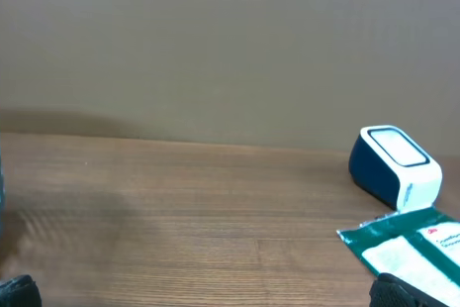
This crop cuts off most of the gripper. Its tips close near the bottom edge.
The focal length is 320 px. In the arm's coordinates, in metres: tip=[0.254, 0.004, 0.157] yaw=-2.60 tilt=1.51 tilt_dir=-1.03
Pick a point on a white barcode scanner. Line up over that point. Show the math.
White barcode scanner: at (395, 167)
Going straight down, the gripper lands: below the picture
Gap right in the picture ≈ 0.270 m
Gap up in the picture ≈ 0.330 m
Picture right, in the arm's axes = (cos(yaw), sin(yaw)) = (cos(-2.60), sin(-2.60)) = (-0.857, -0.516)
Picture up, in the arm's axes = (-sin(yaw), cos(yaw)) = (0.516, -0.857)
Move = gap right · picture right + gap up · picture up = 0.270 · (-0.857, -0.516) + 0.330 · (0.516, -0.857) = (-0.061, -0.422) m
Goal = tip + move = (0.254, 0.004) + (-0.061, -0.422) = (0.193, -0.418) m
Distance to move = √((-0.061)² + (-0.422)²) = 0.426 m
Lined up to begin with (within 0.02 m)? 0.426 ≥ 0.02, so no
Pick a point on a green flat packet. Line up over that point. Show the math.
Green flat packet: at (444, 258)
Going straight down, the gripper lands: below the picture
Gap right in the picture ≈ 0.262 m
Gap up in the picture ≈ 0.185 m
Picture right, in the arm's axes = (cos(yaw), sin(yaw)) = (cos(-2.60), sin(-2.60)) = (-0.857, -0.516)
Picture up, in the arm's axes = (-sin(yaw), cos(yaw)) = (0.516, -0.857)
Move = gap right · picture right + gap up · picture up = 0.262 · (-0.857, -0.516) + 0.185 · (0.516, -0.857) = (-0.129, -0.294) m
Goal = tip + move = (0.254, 0.004) + (-0.129, -0.294) = (0.125, -0.290) m
Distance to move = √((-0.129)² + (-0.294)²) = 0.321 m
Lined up to begin with (within 0.02 m)? 0.321 ≥ 0.02, so no
